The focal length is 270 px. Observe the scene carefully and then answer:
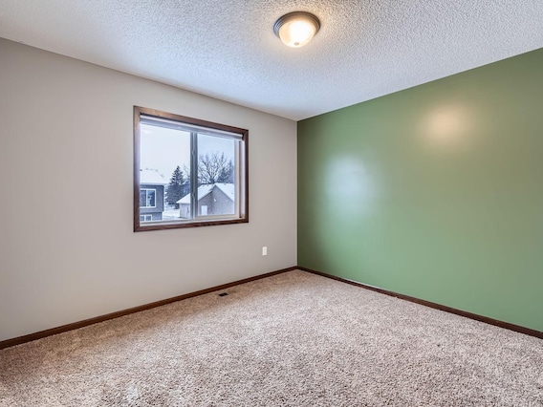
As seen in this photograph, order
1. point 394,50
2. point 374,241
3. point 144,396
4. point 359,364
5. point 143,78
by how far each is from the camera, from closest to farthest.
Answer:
1. point 144,396
2. point 359,364
3. point 394,50
4. point 143,78
5. point 374,241

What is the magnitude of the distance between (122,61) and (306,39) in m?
1.61

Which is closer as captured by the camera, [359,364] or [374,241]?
[359,364]

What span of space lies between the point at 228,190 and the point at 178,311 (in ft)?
5.19

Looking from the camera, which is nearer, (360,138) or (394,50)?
(394,50)

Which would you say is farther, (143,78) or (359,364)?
(143,78)

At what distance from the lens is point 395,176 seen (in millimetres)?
3138

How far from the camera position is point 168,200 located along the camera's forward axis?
9.92ft

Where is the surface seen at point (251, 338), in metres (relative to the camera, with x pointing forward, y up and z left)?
(2.17, -1.08, 0.16)

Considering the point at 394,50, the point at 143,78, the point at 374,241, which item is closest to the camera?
the point at 394,50

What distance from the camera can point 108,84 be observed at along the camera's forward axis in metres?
2.49

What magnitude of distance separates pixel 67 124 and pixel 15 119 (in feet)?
1.04

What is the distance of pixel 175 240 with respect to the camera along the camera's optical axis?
2.95 m

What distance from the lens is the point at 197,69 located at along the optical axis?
251 centimetres

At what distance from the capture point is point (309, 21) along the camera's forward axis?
5.90ft

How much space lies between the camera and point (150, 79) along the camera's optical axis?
8.99 feet

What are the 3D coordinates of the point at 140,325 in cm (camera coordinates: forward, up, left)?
(238, -107, 115)

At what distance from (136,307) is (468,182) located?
3.41 m

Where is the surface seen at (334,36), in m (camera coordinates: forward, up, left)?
(2.02, 1.23, -0.46)

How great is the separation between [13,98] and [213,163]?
1.87m

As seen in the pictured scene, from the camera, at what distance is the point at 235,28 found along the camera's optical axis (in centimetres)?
191

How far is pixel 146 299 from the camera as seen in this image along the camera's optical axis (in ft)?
8.99

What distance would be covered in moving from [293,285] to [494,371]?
2074 mm
